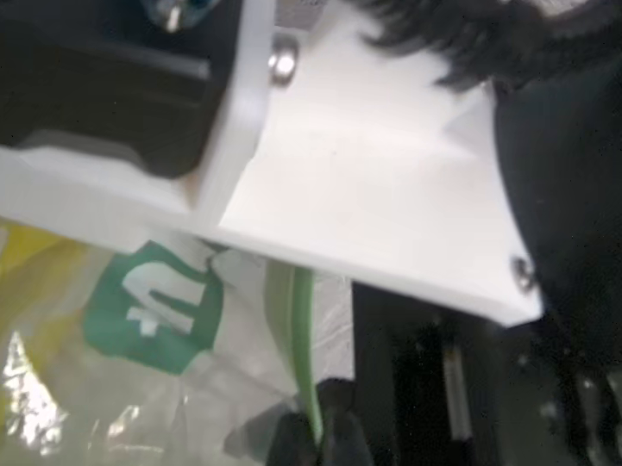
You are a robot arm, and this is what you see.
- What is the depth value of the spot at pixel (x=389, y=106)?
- 3.5 in
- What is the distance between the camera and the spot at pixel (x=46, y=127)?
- 3.0 in
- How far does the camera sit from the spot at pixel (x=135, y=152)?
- 3.1 in
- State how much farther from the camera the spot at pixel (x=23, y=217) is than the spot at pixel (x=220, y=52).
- 1.1 in
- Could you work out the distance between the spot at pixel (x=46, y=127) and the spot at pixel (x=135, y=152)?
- 0.5 in
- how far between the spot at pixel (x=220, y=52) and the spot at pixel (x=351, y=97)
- 0.9 in
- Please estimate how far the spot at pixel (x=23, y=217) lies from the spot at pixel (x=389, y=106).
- 2.4 in
